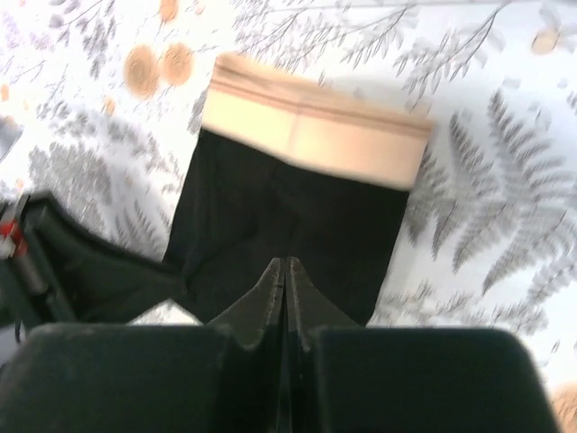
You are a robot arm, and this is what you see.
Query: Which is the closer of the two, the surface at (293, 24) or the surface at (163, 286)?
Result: surface at (293, 24)
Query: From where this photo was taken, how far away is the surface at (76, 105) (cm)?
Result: 33.3
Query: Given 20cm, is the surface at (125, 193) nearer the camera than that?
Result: Nope
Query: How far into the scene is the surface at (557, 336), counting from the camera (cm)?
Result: 17.7
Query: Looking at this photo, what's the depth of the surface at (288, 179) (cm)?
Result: 21.1
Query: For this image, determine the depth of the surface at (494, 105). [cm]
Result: 16.8
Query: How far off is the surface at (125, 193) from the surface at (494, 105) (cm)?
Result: 29.6
